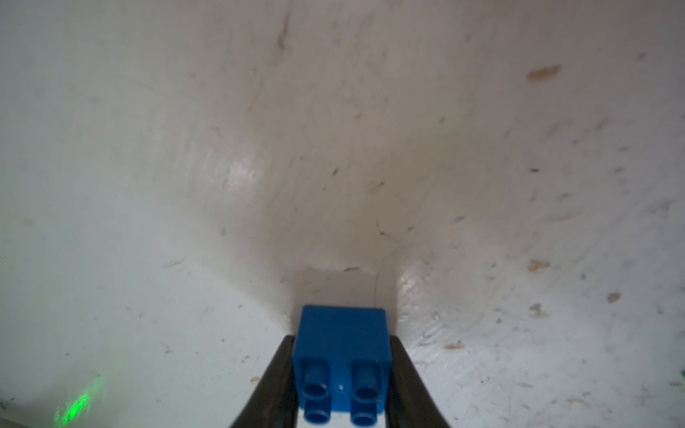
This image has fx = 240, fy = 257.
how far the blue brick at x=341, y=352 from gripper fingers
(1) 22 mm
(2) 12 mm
(1)

